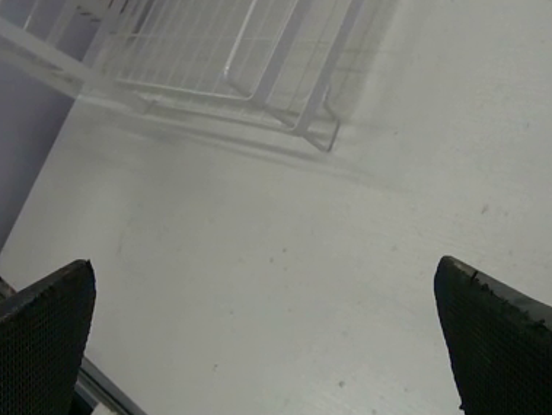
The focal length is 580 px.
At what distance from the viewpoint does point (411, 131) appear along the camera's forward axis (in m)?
0.451

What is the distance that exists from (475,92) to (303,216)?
6.67 inches

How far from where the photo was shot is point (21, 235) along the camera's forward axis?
31.12 inches

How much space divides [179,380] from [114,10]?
1.605 ft

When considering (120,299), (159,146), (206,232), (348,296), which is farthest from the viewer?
(159,146)

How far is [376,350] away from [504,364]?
31.3 centimetres

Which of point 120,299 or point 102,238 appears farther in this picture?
point 102,238

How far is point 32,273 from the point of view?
73.5 centimetres

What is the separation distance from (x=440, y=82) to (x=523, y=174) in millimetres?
106

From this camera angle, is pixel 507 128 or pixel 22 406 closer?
pixel 22 406

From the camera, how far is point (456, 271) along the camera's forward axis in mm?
133

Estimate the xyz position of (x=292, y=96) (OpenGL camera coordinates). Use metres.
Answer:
(0.015, 0.106, -0.546)

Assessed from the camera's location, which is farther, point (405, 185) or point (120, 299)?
point (120, 299)

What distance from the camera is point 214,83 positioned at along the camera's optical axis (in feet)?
2.054

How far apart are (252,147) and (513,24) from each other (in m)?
0.253

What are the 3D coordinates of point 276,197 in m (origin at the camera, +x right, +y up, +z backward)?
(0.000, 0.009, -0.518)

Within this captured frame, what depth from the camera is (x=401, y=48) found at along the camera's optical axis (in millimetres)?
485

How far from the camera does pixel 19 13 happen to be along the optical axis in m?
0.783

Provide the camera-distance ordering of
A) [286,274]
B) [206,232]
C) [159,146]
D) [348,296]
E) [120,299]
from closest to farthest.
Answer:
1. [348,296]
2. [286,274]
3. [206,232]
4. [120,299]
5. [159,146]

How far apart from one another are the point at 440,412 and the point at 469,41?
0.276 m

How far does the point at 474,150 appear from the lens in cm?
41.4

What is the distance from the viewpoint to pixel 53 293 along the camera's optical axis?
0.389 feet

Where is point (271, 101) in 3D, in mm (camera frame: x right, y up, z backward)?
(-4, 105, -561)
